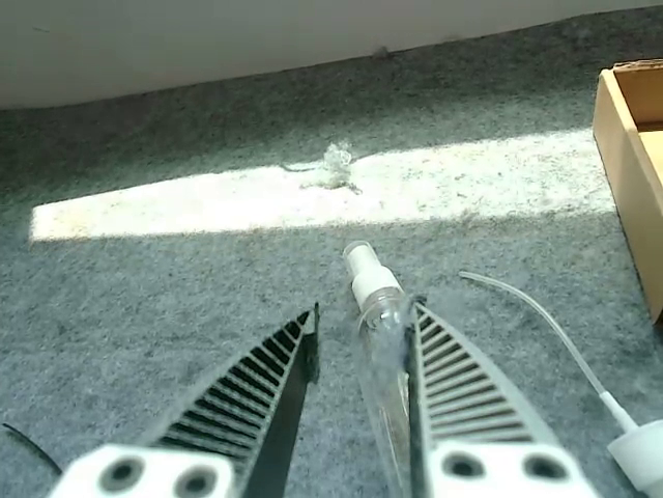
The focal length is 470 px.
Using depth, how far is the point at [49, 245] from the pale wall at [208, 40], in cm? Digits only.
23.1
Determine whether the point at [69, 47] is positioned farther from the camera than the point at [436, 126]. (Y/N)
Y.
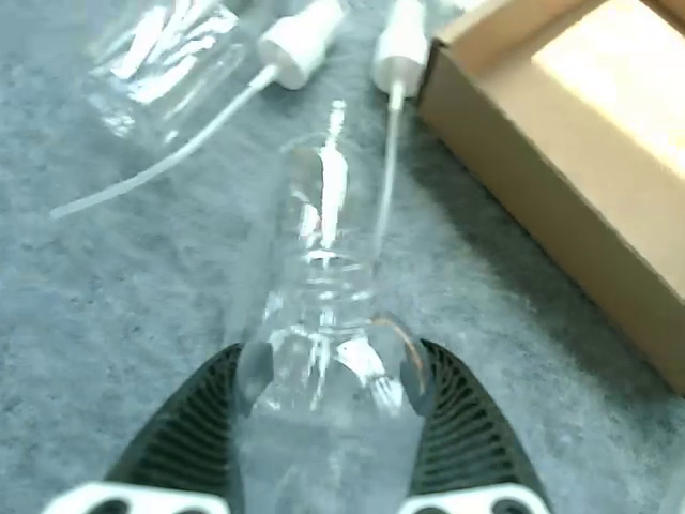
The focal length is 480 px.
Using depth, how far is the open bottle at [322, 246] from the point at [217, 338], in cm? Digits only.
4.9
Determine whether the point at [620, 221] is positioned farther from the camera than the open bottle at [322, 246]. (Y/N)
Y.
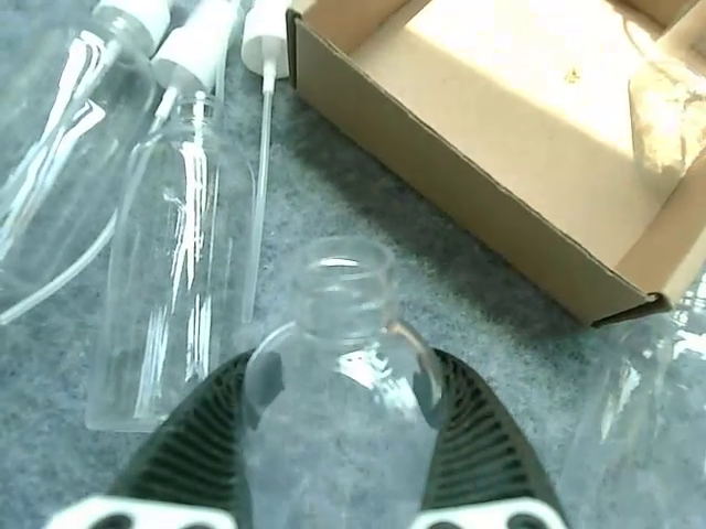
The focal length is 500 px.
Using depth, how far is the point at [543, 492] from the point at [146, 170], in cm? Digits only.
16.8
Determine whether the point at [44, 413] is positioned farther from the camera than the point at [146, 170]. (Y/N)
N.
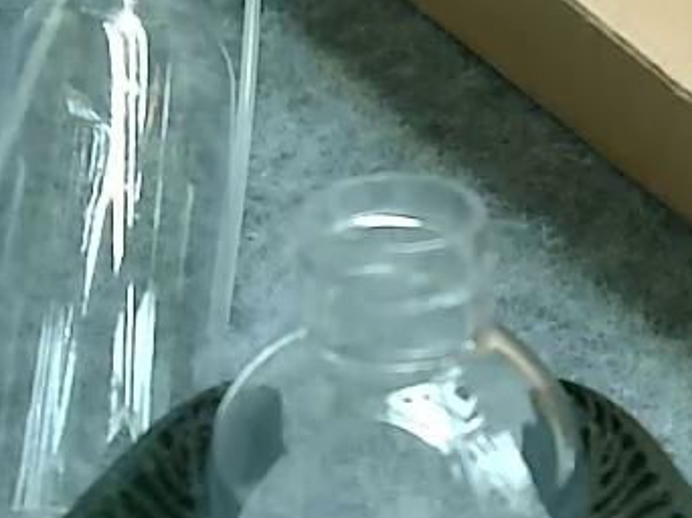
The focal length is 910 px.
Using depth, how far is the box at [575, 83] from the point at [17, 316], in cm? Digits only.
11.4
